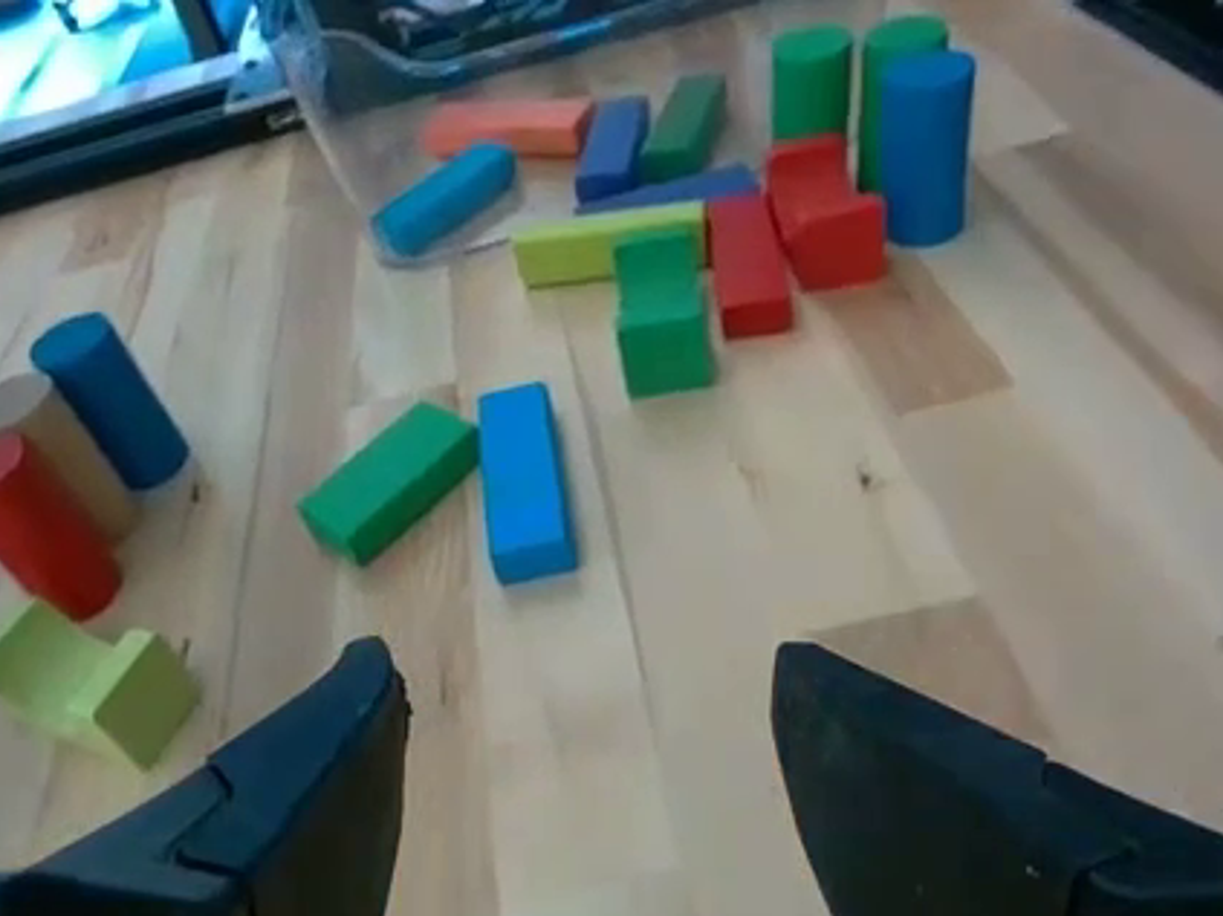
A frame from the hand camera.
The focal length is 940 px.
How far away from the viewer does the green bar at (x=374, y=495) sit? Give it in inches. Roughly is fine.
about 12 inches
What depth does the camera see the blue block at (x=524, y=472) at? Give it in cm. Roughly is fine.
about 29 centimetres
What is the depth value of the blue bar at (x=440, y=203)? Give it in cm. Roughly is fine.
about 43 centimetres
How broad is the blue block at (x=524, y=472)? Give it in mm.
about 25 millimetres
